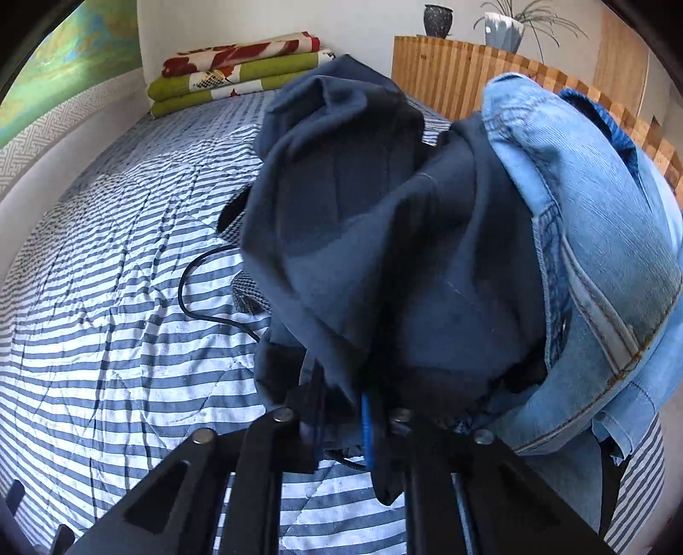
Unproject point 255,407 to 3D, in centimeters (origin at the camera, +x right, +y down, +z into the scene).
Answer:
(-6.5, 8.4, 17.8)

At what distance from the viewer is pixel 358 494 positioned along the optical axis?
0.143 m

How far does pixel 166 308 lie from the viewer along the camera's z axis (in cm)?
22.4

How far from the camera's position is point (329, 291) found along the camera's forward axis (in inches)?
3.63

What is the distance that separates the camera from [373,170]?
0.368ft

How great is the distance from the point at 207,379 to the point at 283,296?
0.469 feet

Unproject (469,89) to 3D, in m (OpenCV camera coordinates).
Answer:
(0.350, -0.561, 0.500)

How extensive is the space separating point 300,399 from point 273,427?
0.017 meters

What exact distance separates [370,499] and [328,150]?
20.9cm

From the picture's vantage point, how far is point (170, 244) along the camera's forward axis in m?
0.276

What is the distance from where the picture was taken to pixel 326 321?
0.307ft

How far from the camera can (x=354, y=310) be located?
0.302 ft

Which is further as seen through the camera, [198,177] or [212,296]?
[198,177]

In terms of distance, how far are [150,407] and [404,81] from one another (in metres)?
1.280

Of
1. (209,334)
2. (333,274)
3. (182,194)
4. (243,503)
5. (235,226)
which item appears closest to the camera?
(243,503)

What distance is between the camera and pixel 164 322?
215 mm

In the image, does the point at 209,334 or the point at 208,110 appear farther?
the point at 208,110
